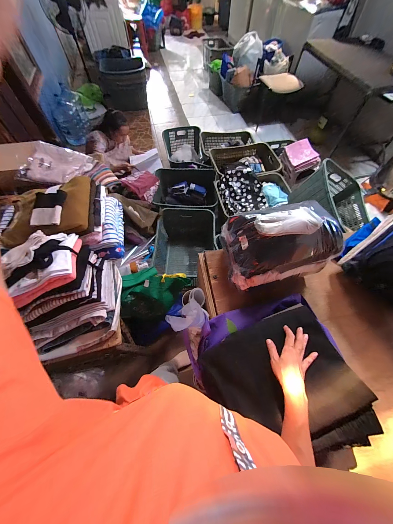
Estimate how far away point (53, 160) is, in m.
1.05
